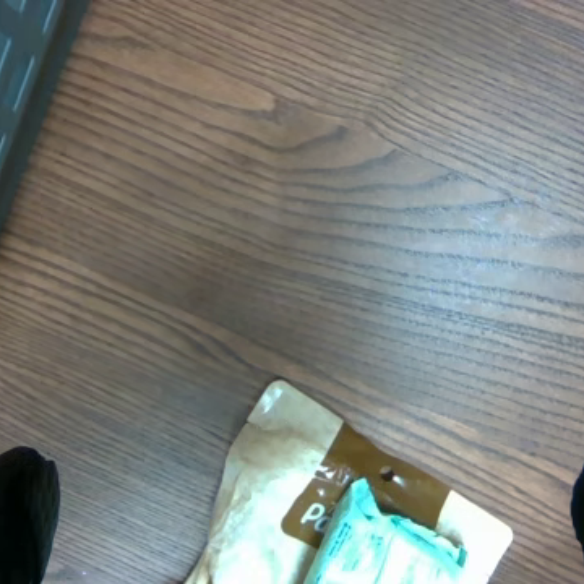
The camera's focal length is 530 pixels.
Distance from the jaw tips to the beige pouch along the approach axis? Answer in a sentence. Along where the gripper points, the separation between its tips and the beige pouch is 0.131 metres.
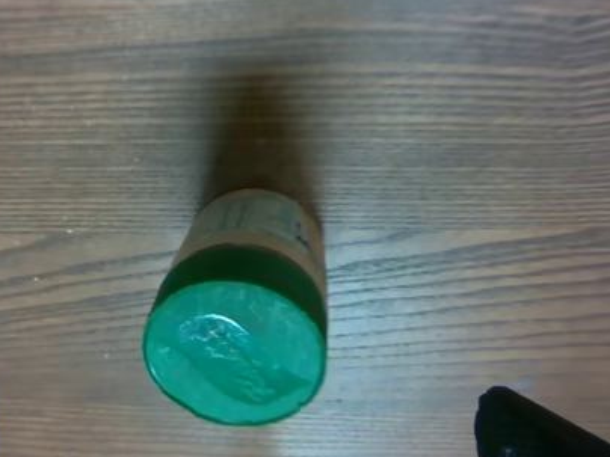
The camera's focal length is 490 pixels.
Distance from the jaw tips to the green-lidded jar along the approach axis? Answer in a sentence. Along where the gripper points, the separation between its tips and the green-lidded jar is 0.063 metres.
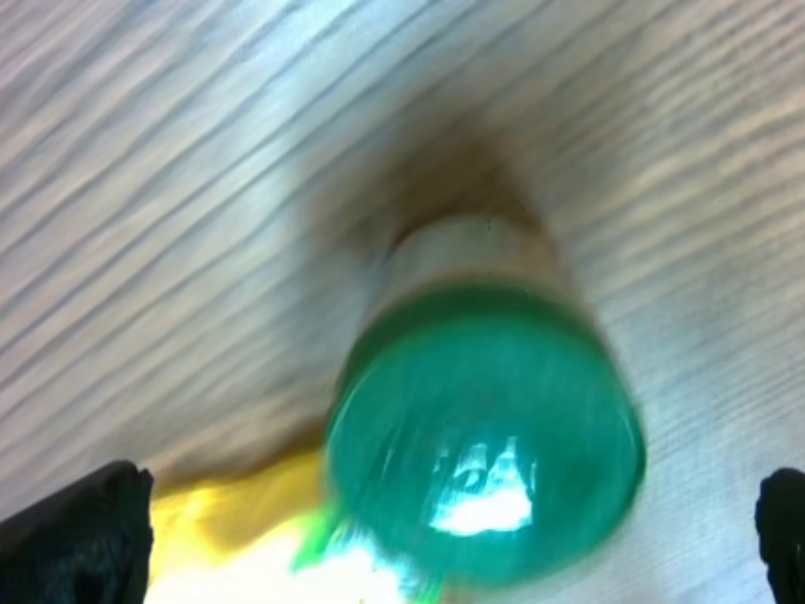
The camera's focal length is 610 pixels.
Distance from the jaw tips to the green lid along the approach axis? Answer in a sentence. Along where the gripper points, the separation between its tips and the green lid is 0.015 metres.
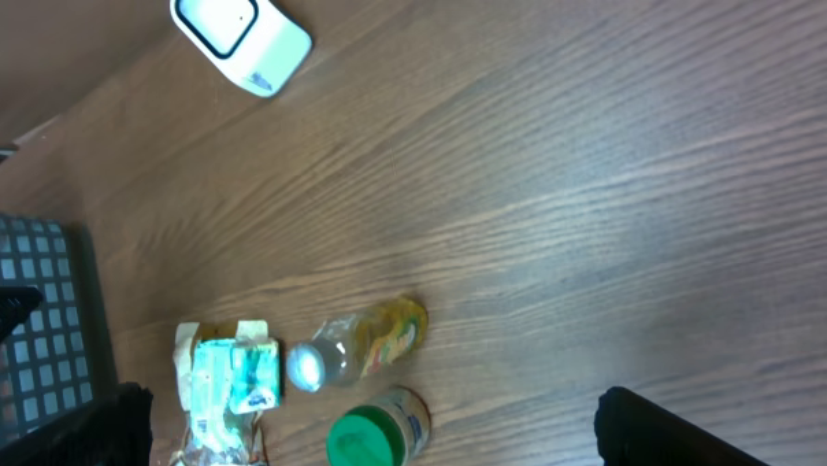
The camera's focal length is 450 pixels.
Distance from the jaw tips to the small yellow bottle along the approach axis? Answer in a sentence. Along where the gripper points, the separation between its tips and the small yellow bottle is 0.196 metres.
